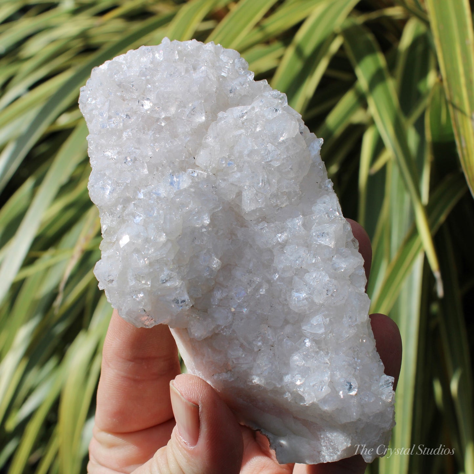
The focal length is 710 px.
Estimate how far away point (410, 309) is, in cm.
33.1
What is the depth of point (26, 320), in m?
0.405
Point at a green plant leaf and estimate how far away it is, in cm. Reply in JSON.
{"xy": [390, 123], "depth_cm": 34.1}
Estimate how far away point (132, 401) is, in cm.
29.9
